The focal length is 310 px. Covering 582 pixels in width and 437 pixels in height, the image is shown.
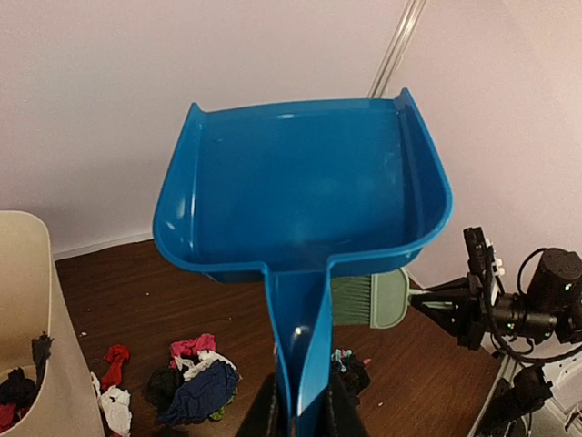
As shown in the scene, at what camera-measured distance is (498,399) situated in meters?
0.489

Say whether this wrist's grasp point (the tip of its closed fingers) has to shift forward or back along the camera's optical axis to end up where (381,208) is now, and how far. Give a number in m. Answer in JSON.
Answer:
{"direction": "forward", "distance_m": 0.039}

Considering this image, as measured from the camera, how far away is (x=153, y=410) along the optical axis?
340 mm

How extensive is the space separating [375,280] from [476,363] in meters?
0.452

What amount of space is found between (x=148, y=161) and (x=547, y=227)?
863mm

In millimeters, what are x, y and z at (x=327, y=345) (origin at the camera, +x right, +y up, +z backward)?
(8, -33, -82)

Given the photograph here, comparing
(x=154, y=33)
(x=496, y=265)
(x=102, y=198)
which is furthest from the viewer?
(x=102, y=198)

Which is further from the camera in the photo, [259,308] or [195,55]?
[259,308]

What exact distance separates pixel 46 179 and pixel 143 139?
190 mm

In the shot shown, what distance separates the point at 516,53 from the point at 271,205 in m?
0.753

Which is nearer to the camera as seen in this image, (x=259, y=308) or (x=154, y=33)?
(x=154, y=33)

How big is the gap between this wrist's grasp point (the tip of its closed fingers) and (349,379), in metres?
0.428

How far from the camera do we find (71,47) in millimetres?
305

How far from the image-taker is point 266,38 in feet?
1.681

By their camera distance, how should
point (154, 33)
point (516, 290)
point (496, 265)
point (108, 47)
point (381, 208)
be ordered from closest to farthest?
1. point (381, 208)
2. point (496, 265)
3. point (108, 47)
4. point (154, 33)
5. point (516, 290)

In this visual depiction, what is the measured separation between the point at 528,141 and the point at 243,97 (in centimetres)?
64.0

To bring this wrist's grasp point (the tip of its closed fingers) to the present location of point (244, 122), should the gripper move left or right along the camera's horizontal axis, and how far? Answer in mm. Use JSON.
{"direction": "left", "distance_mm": 31}

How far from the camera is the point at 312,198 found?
13.7 cm

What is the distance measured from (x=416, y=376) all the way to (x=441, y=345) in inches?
5.13

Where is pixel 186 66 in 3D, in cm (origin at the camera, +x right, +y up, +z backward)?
(-19.3, 27.7, -45.4)

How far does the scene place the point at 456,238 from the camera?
72.9 cm

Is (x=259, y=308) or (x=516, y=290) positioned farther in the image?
(x=516, y=290)

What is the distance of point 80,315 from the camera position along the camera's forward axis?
402mm

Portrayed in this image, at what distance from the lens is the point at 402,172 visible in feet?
0.449

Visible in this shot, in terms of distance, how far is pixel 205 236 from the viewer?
0.135m

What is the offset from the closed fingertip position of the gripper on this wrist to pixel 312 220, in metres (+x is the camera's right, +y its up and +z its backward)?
(0.005, 0.056, -0.040)

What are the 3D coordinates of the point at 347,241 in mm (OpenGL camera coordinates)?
(21, -6, -128)
